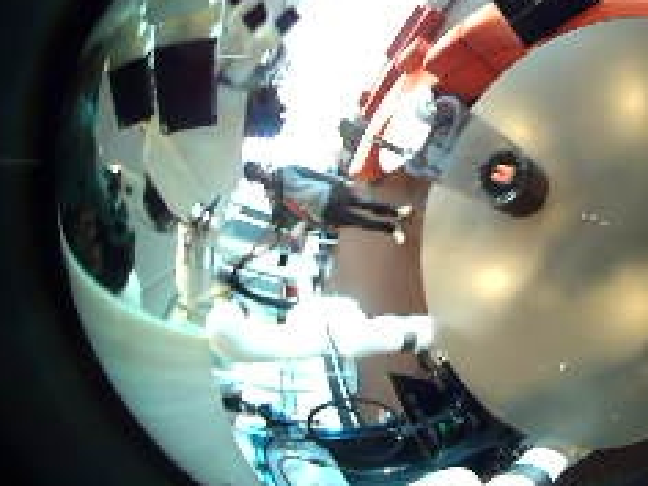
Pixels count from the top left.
(1) Less than 0.43 meters from the camera: is that where the surface at column 542, row 311 is?
Solution: Yes.
(2) Compute the depth difference, the surface at column 402, row 237 minus the surface at column 536, row 89. Answer in meters. Digits only.
Solution: 1.84
(3) The surface at column 440, row 61 and the surface at column 361, row 4: which one is nearer to the camera?
Solution: surface at column 440, row 61
(4) depth of the surface at column 385, row 9
Answer in meters. Digits only.
Solution: 2.41
(5) Give me the range from the camera to the surface at column 410, row 39. Answer in meters. Digits only.
Solution: 2.42
